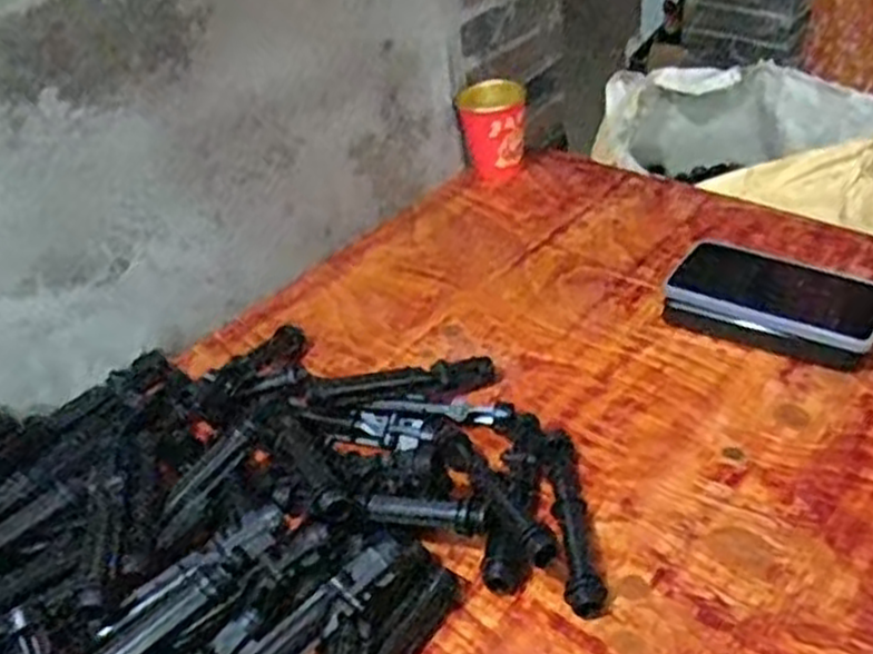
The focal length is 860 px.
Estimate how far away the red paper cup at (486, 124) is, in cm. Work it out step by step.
Edges: (492, 78), (492, 181)
Actual size ≈ 11.0 cm
Apparent size = 181 - 78 = 103 px
Distance from the camera = focal length * actual size / apparent size = 860 * 11.0 / 103 = 91.8 cm
